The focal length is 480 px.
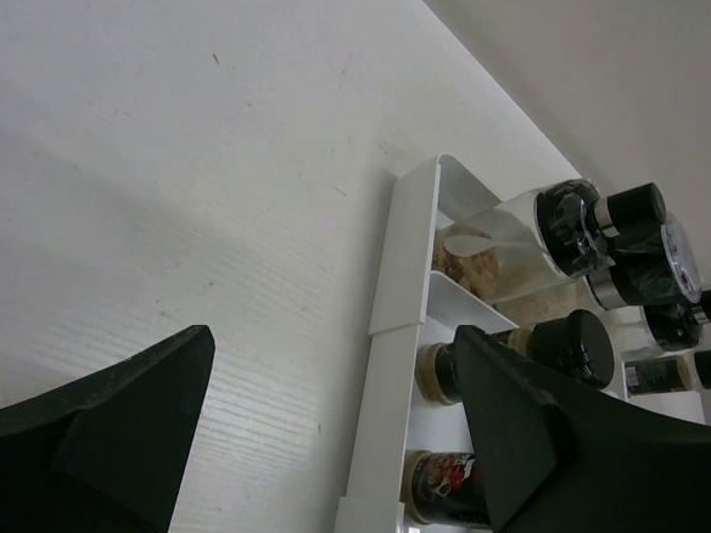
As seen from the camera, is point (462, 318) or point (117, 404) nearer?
point (117, 404)

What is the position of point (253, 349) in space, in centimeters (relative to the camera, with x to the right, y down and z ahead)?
(-5.0, 4.1, 23.3)

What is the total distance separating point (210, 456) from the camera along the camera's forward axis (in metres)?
0.203

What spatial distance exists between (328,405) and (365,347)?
0.045 metres

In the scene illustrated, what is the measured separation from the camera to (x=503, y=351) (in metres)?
0.116

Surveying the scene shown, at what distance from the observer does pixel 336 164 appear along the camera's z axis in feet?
1.031

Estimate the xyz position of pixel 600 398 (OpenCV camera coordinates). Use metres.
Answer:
(0.045, 0.024, 0.086)

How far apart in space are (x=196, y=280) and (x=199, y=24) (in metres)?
0.153

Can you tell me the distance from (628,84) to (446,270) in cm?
37.4

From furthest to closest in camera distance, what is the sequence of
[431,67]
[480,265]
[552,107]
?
[552,107] > [431,67] > [480,265]

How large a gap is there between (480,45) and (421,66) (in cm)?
14.2

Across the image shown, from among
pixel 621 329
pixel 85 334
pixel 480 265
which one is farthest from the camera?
pixel 621 329

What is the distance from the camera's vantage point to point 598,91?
0.548 meters

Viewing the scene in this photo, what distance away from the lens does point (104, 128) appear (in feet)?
0.707

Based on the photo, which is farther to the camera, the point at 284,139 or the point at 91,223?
the point at 284,139

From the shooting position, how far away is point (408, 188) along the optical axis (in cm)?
32.7

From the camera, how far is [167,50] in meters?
0.252

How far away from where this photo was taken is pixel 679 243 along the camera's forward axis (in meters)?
0.306

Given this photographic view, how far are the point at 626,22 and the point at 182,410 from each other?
0.550 metres

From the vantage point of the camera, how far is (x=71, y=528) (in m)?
0.073

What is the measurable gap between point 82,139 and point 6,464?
0.185 metres

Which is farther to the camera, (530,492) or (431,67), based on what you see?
(431,67)

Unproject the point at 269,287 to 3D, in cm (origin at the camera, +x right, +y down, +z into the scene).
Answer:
(-4.5, 1.1, 25.0)
